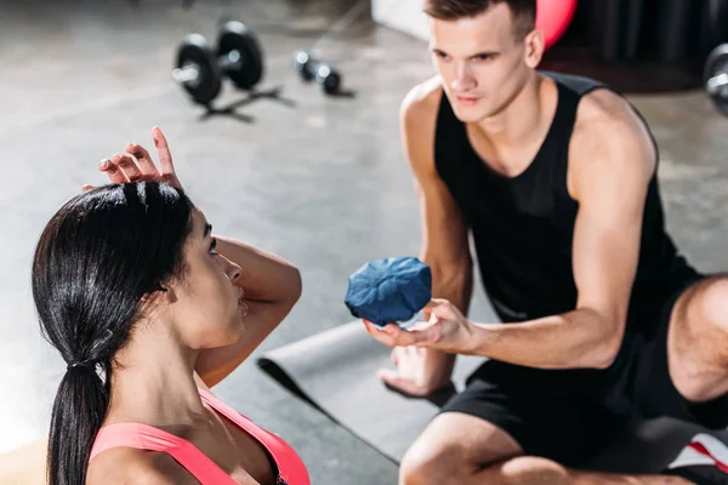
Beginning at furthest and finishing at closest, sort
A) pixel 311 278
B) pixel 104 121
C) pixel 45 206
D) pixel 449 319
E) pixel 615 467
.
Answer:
pixel 104 121, pixel 45 206, pixel 311 278, pixel 615 467, pixel 449 319

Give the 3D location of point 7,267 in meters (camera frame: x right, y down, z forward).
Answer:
(-1.15, 0.08, 3.38)

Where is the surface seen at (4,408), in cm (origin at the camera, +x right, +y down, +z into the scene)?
(-91, 42, 265)

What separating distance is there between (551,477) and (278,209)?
6.25 ft

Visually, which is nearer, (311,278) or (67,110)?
(311,278)

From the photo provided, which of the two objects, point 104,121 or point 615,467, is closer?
point 615,467

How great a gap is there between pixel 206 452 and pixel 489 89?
3.36 feet

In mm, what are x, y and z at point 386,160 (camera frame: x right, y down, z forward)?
(88, -321, 4109)

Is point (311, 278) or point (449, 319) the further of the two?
point (311, 278)

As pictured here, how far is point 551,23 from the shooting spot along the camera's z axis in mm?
4656

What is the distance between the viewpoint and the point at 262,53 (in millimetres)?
5184

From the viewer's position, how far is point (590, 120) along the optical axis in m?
2.12

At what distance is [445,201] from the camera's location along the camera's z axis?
2.38 meters

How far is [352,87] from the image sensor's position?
193 inches

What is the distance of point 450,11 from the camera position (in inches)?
81.3

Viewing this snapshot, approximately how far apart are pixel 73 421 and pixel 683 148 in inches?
125

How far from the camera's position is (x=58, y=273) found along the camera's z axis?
129 cm

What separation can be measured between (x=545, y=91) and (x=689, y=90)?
265cm

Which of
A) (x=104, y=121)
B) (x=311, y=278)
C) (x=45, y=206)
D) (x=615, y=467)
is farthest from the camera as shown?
(x=104, y=121)

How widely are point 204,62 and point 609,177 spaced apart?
285 cm

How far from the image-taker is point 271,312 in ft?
6.09

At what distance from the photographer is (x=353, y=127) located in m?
4.43

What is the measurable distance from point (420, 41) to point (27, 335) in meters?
3.17
